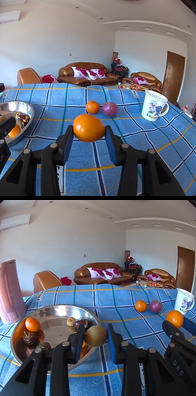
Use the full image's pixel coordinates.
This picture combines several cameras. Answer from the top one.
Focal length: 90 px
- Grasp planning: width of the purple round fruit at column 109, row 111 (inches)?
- Approx. 2.1 inches
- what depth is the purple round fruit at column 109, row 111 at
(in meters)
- Approx. 0.283 meters
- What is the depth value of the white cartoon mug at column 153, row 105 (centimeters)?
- Approx. 26.5 centimeters
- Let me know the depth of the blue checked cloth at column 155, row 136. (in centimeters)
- Approx. 21.6 centimeters
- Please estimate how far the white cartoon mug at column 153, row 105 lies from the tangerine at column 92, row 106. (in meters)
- Approx. 0.216 meters
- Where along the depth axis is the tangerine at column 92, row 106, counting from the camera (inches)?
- Approx. 12.0 inches
